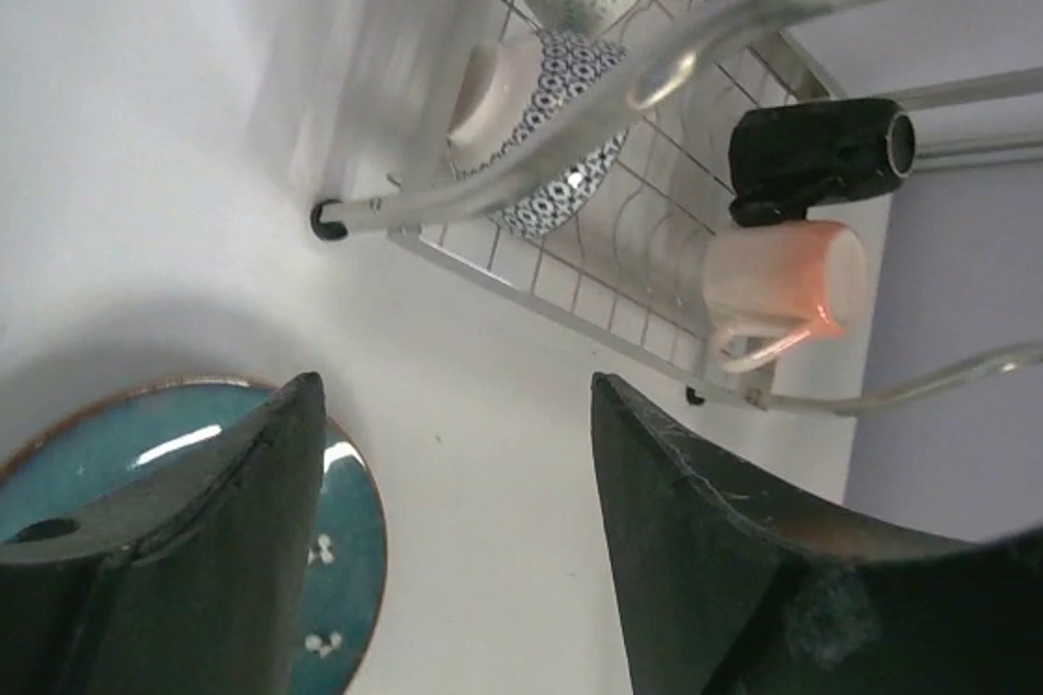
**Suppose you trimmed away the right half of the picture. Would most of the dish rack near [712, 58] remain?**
no

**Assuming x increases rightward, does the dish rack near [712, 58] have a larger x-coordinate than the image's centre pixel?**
yes

